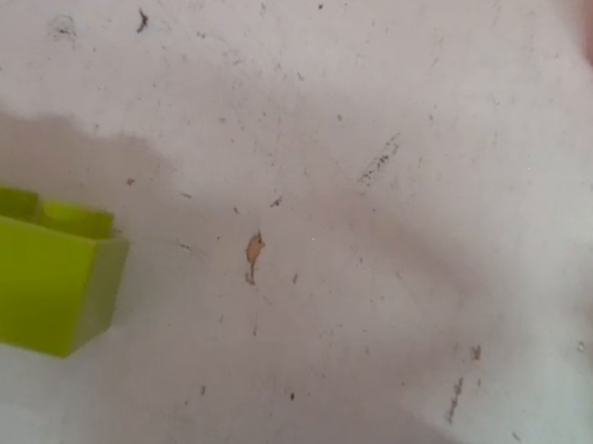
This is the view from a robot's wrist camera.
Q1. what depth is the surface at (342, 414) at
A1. 13.3 centimetres

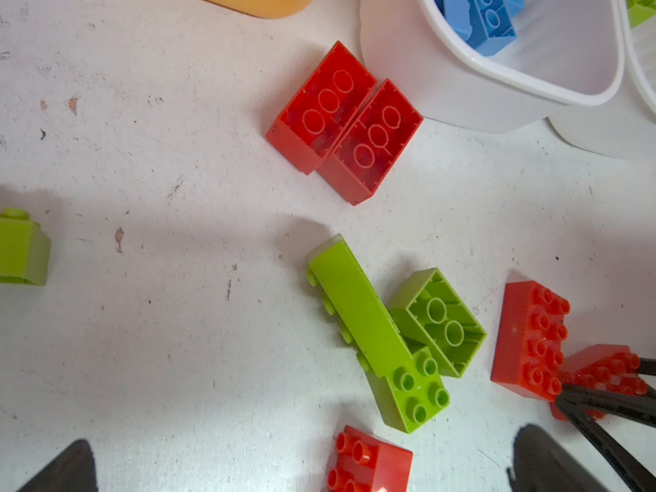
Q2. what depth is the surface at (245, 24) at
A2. 21.1 centimetres

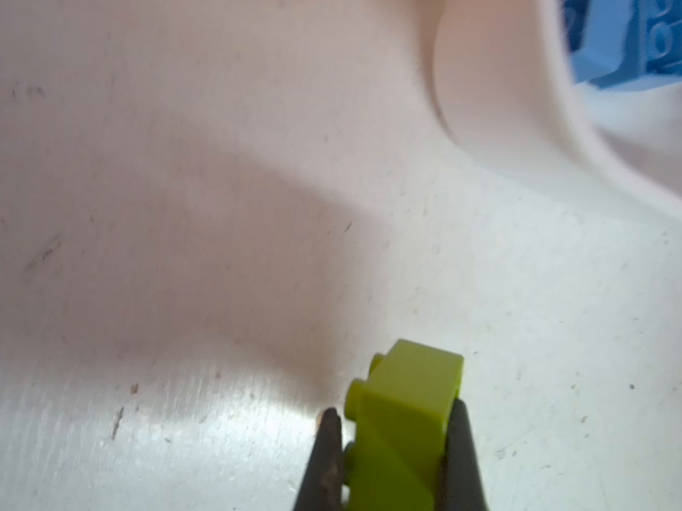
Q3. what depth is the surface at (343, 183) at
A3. 13.3 centimetres

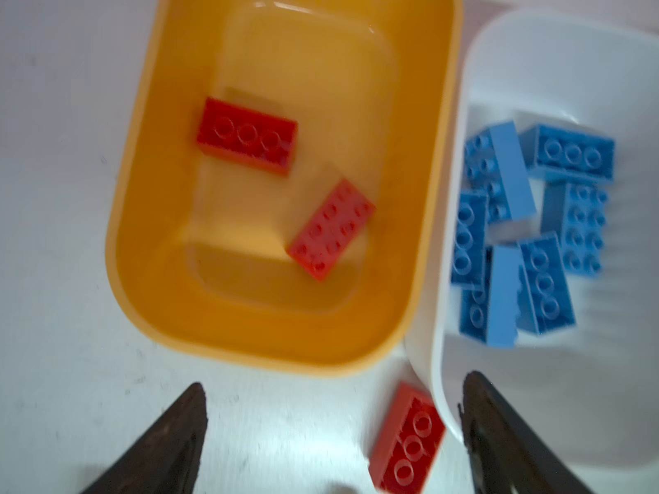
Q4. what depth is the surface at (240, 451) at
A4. 20.0 centimetres

